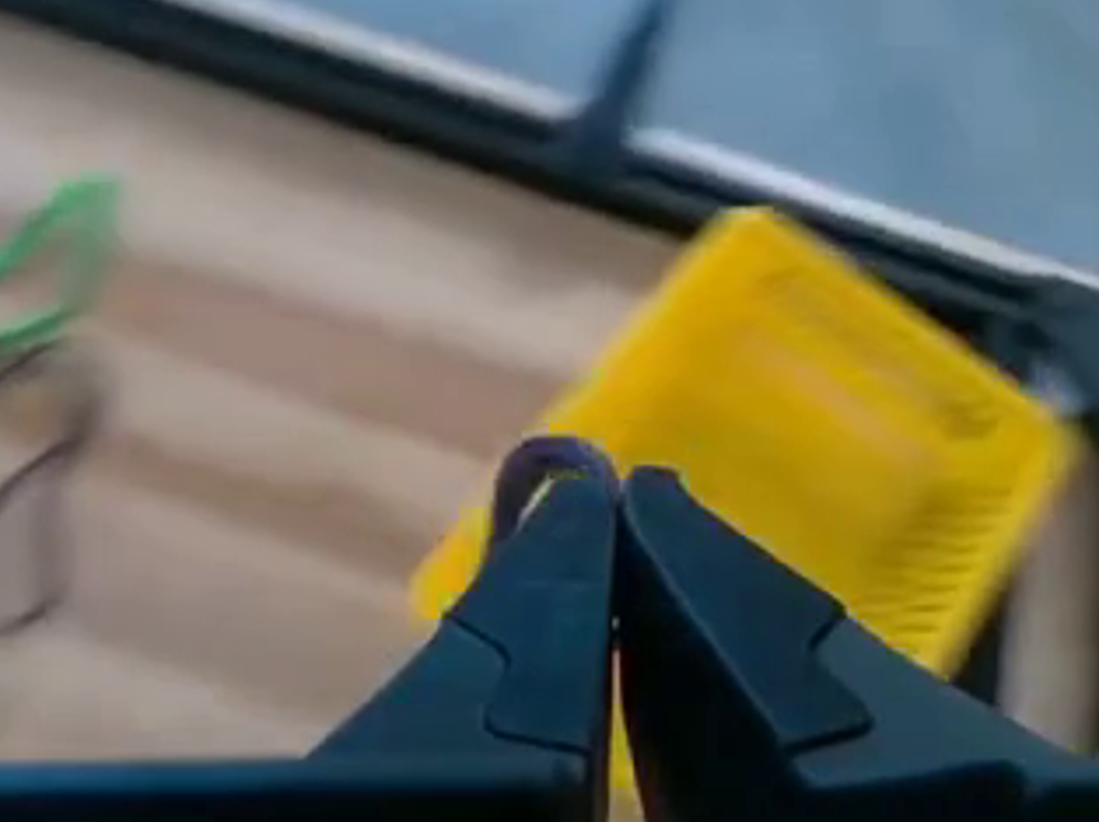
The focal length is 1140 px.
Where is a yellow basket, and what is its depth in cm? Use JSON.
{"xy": [855, 442], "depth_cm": 35.2}
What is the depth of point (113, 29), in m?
0.389
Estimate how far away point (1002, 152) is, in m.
1.561
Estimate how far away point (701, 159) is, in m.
0.384
